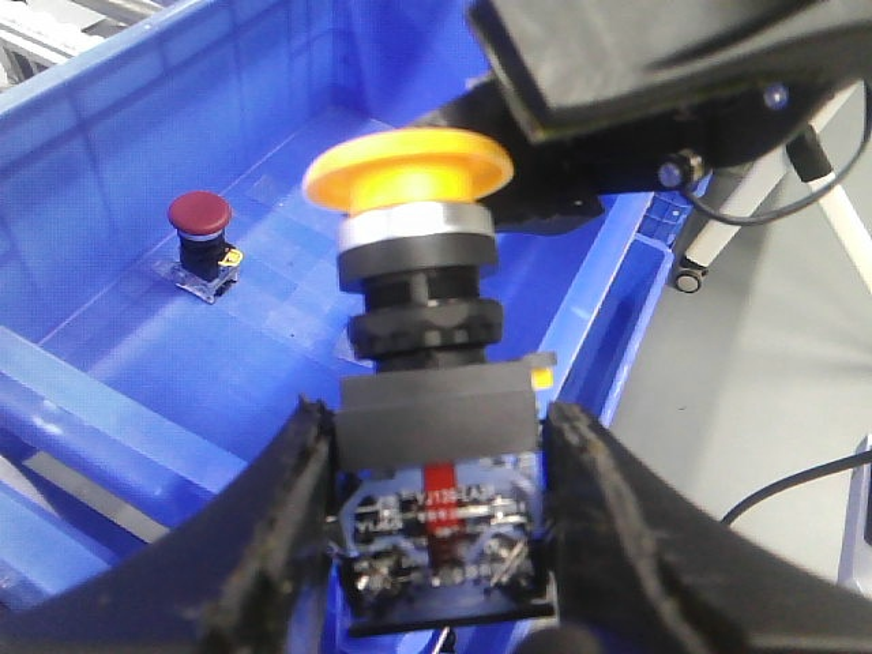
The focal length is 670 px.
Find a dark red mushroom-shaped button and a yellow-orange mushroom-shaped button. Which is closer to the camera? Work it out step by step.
Dark red mushroom-shaped button: at (198, 211), depth: about 43.6 cm
Yellow-orange mushroom-shaped button: at (413, 164), depth: about 10.8 cm
Compare the depths: 10.8 < 43.6
Closer: yellow-orange mushroom-shaped button
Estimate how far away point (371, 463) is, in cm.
10.5
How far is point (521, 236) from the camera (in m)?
0.562
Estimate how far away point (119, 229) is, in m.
0.460
